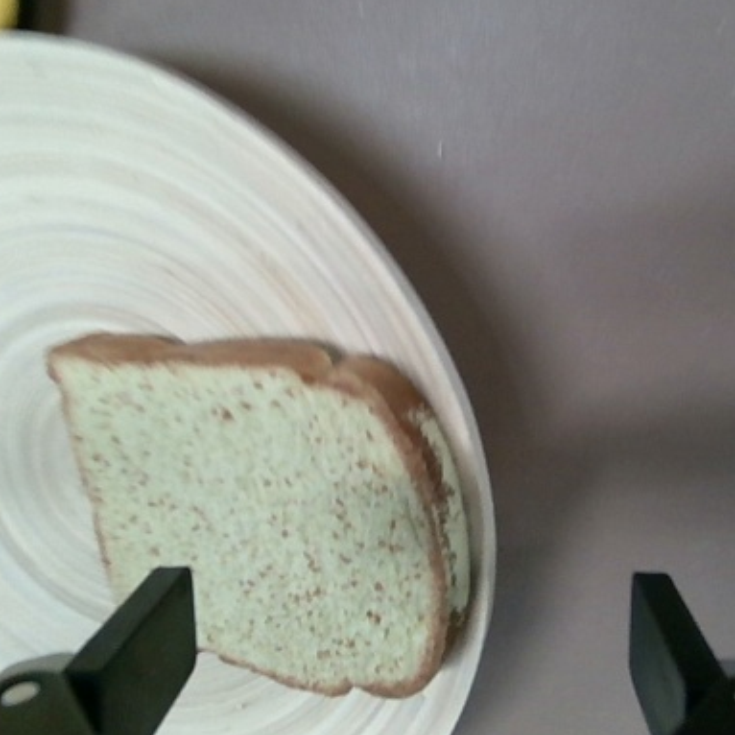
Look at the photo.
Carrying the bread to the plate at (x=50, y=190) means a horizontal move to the left in the frame.
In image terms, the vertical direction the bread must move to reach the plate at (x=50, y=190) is up.
